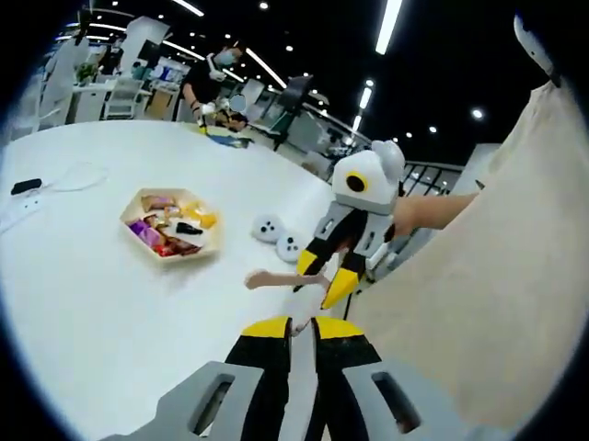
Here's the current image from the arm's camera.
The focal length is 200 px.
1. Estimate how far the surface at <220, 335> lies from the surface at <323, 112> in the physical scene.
approx. 226.5 in
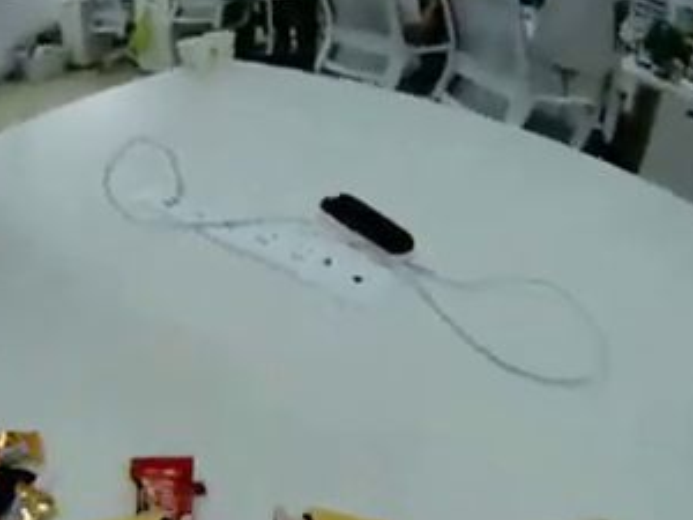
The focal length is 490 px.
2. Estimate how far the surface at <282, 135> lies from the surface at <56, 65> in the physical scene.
approx. 176.0 in
